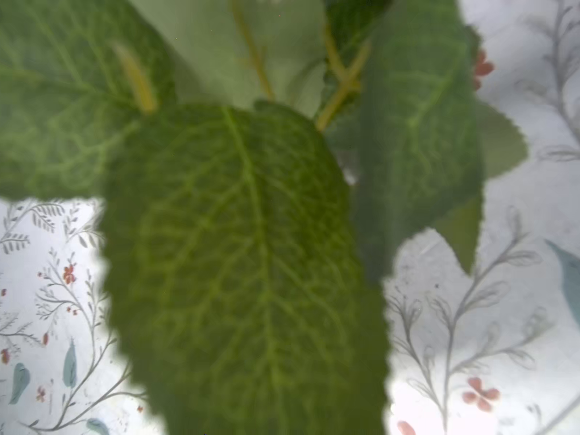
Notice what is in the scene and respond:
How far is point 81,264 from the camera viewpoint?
0.17 meters

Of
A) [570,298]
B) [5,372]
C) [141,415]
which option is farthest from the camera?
[5,372]

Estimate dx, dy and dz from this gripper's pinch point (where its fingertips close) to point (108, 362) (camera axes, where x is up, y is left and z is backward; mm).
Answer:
(-41, 118, -66)

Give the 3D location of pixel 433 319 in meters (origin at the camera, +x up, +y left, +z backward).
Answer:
(-0.041, -0.061, -0.104)

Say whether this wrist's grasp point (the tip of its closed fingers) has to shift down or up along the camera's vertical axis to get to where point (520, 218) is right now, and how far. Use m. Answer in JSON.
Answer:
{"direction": "up", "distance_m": 0.048}

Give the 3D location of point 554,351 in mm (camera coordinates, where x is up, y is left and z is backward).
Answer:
(-47, -98, -92)

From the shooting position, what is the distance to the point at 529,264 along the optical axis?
0.09m

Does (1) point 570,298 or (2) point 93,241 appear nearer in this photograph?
(1) point 570,298

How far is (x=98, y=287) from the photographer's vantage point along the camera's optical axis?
16.6cm

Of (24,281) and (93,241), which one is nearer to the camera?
(93,241)

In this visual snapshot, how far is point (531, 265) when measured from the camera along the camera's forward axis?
0.09 metres

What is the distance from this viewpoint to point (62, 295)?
0.18 m

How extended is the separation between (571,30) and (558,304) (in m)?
0.10

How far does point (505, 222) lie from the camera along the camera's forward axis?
0.10 m

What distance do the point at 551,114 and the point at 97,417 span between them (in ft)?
0.94

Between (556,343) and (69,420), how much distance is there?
0.915ft

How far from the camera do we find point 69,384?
172 millimetres

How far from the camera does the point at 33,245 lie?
0.19 metres

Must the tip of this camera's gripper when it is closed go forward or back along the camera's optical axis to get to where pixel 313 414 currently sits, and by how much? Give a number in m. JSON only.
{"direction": "back", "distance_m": 0.053}

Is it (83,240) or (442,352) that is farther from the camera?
(83,240)

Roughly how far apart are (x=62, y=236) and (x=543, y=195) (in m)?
0.28

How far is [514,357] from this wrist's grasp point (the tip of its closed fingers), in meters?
0.09

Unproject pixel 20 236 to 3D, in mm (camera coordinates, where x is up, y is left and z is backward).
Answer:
(-14, 215, -194)

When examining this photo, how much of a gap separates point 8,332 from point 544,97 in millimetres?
361

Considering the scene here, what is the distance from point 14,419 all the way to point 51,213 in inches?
6.00

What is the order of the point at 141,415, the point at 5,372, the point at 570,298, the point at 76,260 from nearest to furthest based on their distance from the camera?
the point at 570,298 < the point at 141,415 < the point at 76,260 < the point at 5,372

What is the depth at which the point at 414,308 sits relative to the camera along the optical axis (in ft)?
0.35
